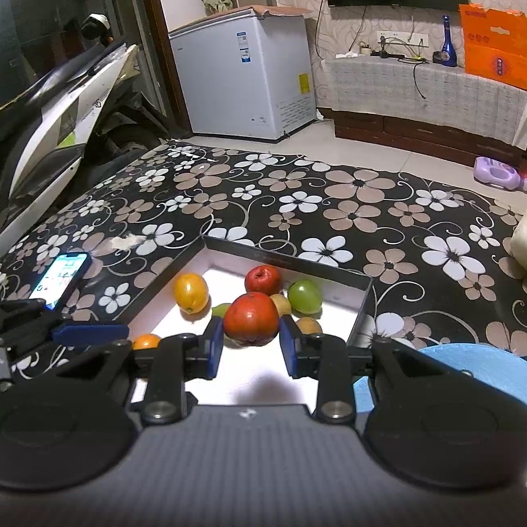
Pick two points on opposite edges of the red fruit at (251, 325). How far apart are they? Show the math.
Actual size ≈ 2.6 cm
Opposite edges: (251, 292), (251, 345)
Size in the image = 345 - 292 = 53 px
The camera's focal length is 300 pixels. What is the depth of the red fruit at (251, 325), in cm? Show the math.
Depth = focal length × actual size / size in the image = 300 × 2.6 / 53 = 14.7 cm
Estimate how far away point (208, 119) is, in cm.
206.1
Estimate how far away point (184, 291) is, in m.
0.27
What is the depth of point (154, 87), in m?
2.07
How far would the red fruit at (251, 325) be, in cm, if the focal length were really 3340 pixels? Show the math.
Depth = focal length × actual size / size in the image = 3340 × 2.6 / 53 = 163.8 cm
